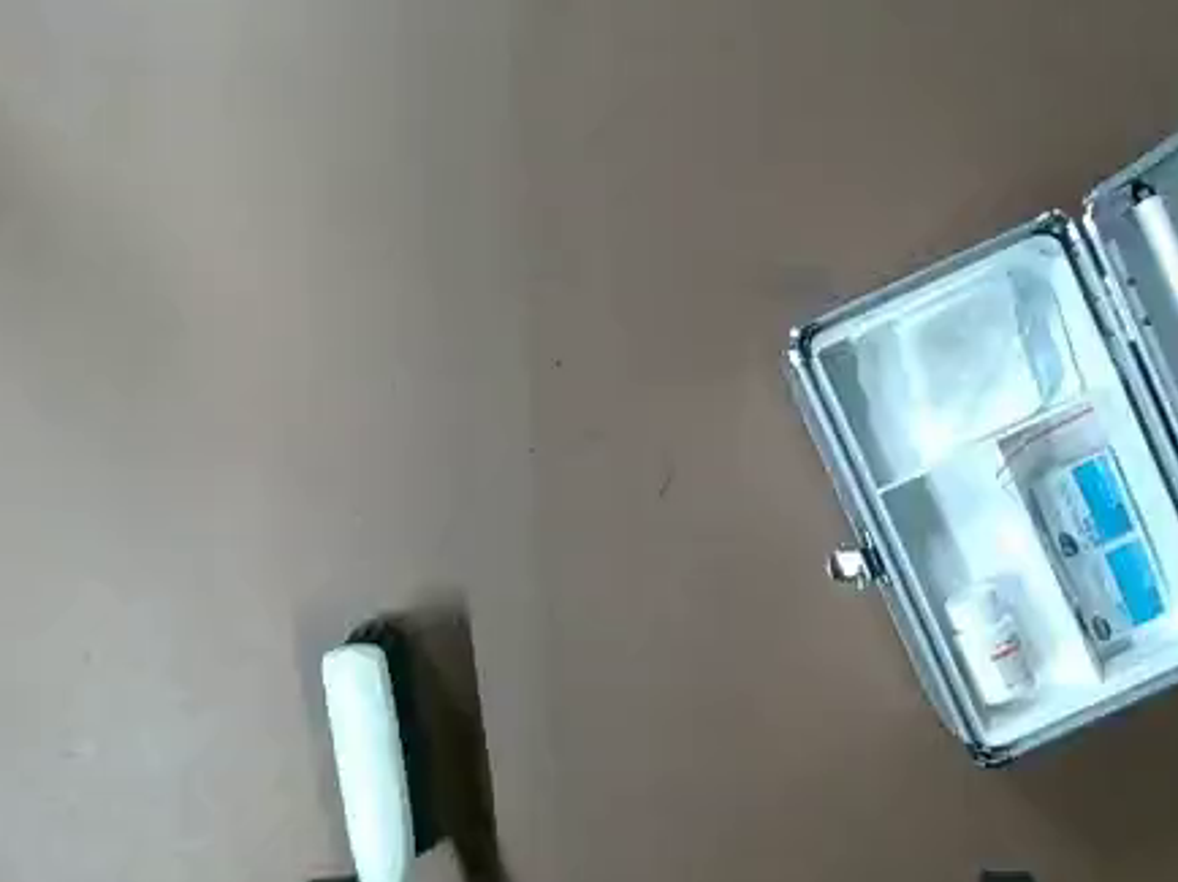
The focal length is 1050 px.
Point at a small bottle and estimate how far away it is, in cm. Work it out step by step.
Position in the image: (986, 633)
Endpoints: (966, 590), (1015, 699)
Apparent size = √((1015 − 966)² + (699 − 590)²) = 120 px
Real size ≈ 6.2 cm
Distance = focal length × real size / apparent size = 1050 × 6.2 / 120 = 54.2 cm
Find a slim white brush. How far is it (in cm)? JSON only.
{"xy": [359, 679], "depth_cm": 60.5}
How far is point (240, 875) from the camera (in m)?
0.666
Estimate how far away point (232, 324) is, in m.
0.652
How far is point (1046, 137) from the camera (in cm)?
64.6
